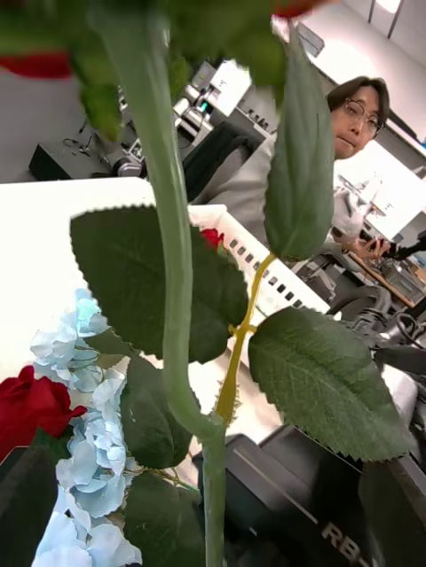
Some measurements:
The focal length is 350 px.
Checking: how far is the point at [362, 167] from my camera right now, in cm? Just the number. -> 241.3
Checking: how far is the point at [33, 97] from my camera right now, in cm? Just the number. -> 303.1
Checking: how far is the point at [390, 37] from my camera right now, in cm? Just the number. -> 471.0
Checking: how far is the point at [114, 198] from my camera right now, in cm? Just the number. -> 76.8
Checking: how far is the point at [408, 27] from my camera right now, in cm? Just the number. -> 433.0
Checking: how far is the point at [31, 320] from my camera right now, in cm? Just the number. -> 40.7
